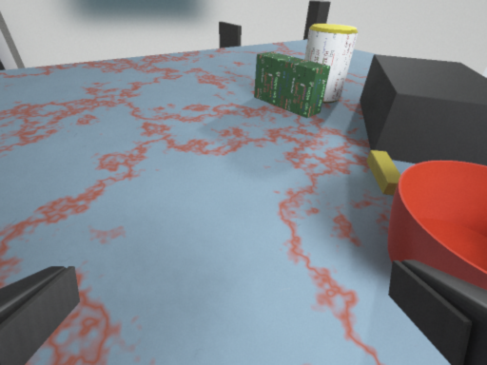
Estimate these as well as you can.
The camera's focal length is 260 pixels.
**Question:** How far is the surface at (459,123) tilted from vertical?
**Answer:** 0 degrees

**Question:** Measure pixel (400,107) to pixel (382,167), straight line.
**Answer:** 7 cm

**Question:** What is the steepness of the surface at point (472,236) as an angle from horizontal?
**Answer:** 1 degree

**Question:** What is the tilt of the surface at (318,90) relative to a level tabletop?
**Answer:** 90 degrees

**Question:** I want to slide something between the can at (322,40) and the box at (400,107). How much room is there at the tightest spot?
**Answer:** 3 cm

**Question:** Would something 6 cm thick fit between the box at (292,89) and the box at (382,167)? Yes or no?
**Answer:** Yes

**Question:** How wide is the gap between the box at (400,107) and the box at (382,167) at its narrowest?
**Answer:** 1 cm

